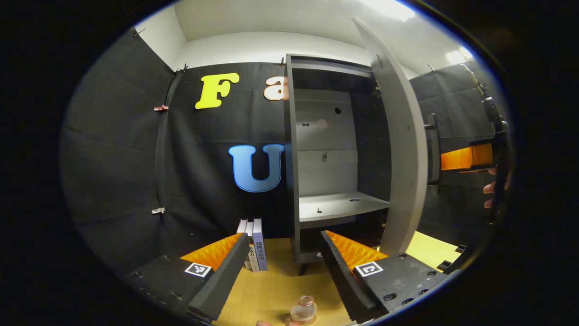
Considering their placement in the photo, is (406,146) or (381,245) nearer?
(406,146)

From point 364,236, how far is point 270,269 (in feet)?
1.50

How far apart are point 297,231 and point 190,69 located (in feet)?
4.44

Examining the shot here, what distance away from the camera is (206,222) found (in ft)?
2.57

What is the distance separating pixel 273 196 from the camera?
852 mm

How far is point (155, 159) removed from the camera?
2.138 ft

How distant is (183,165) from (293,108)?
29.95 inches

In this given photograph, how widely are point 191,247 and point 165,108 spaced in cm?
109.4

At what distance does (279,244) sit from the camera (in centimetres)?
77.3

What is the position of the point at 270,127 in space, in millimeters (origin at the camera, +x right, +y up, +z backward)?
(-108, 240, -867)

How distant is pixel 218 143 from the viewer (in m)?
0.81

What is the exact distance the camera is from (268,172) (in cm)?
85.1

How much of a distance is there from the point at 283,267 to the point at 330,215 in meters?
0.40

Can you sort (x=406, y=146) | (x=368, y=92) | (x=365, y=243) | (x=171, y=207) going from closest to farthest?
(x=406, y=146) → (x=365, y=243) → (x=368, y=92) → (x=171, y=207)

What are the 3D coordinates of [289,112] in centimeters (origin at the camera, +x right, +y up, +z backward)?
(0.1, 17.4, -43.7)

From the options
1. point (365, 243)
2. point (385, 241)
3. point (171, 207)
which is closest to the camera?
point (385, 241)

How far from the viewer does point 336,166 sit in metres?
0.73

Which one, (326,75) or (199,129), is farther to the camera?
(199,129)

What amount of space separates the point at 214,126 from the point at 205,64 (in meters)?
0.64

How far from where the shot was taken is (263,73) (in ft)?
2.91

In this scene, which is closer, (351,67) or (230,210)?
(351,67)

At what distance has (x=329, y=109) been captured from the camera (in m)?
0.74

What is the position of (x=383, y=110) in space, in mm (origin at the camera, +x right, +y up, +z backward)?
(371, 233, -479)
